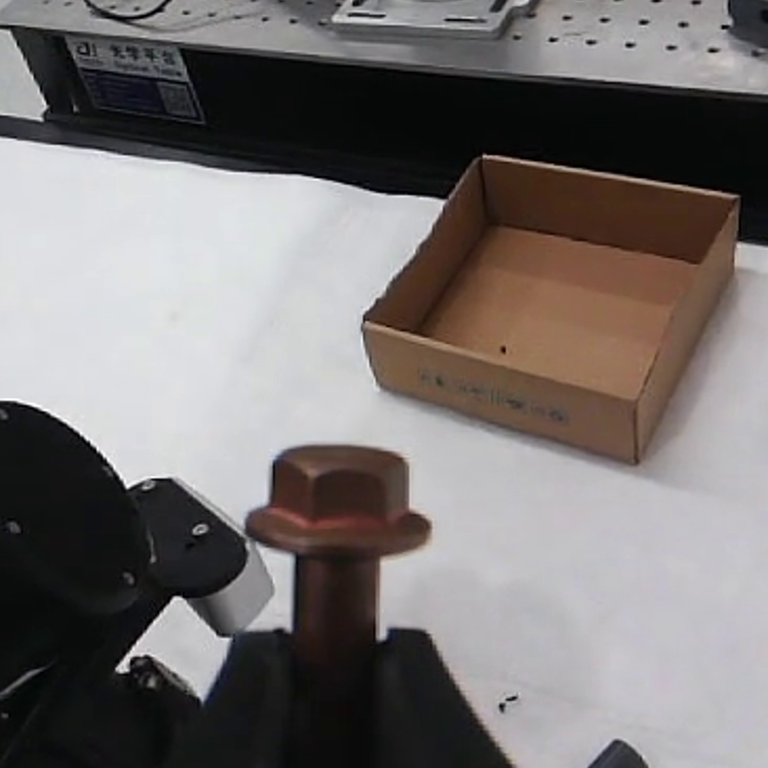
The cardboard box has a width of 15.4 centimeters.
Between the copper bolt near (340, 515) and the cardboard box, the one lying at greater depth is the cardboard box.
